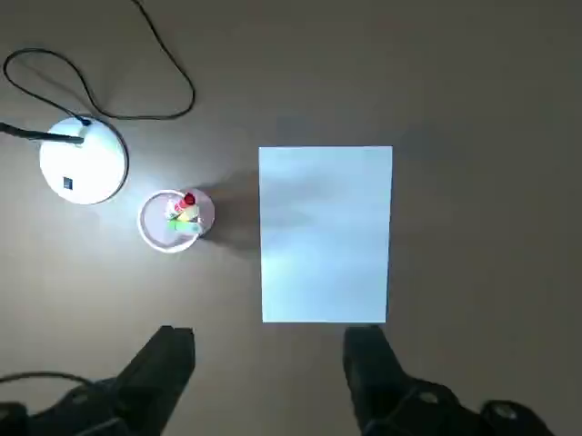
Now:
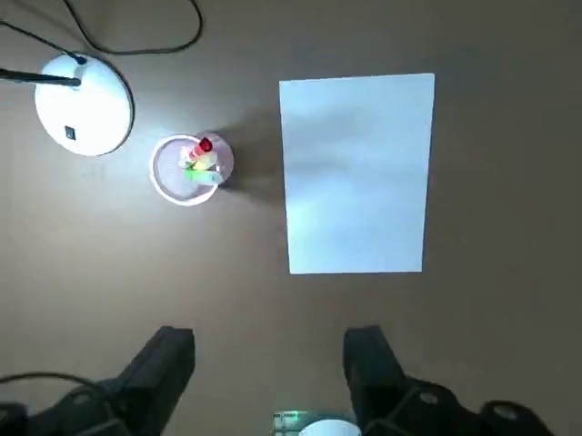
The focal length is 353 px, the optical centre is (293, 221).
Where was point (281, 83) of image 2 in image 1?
[261, 148]
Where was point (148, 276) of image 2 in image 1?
[126, 320]
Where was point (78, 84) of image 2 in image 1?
[81, 142]
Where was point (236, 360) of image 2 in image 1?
[206, 409]
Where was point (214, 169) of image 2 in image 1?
[196, 220]
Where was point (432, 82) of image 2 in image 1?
[391, 154]
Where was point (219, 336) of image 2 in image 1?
[191, 383]
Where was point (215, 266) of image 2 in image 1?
[192, 312]
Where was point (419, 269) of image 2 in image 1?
[384, 320]
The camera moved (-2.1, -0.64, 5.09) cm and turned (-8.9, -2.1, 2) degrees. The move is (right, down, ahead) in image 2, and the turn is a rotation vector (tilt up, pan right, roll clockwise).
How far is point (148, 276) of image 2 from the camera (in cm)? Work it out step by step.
In image 1: (126, 320)
Lens distortion: small
Corrected for the turn = (126, 320) rotated by (8.9, 2.1, -2) degrees = (149, 267)
Parallax in y = 267 - 276 = -9 px, too small to triangulate
Depth by eye ≈ 59.5 cm
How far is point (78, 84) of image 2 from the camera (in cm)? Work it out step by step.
In image 1: (81, 142)
Lens distortion: small
Corrected for the turn = (81, 142) rotated by (8.9, 2.1, -2) degrees = (85, 92)
Parallax in y = 92 - 84 = 8 px, too small to triangulate
Depth by eye ≈ 47.5 cm
